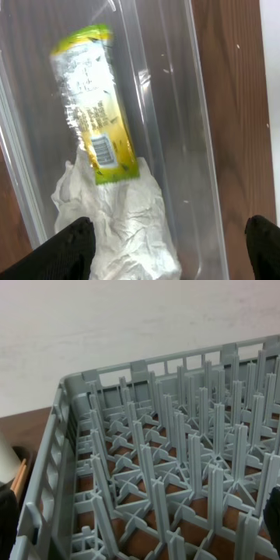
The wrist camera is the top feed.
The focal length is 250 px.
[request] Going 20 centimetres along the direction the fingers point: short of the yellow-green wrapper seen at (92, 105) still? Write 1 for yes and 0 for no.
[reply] 0
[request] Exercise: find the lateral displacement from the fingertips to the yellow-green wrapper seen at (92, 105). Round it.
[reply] 6 centimetres left, roughly.
